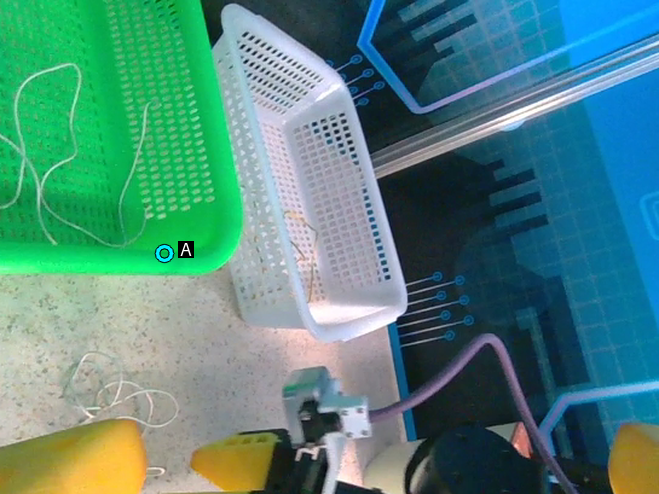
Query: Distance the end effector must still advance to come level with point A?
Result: About 0.215 metres.
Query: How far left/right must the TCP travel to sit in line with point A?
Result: Left: 0.141 metres.
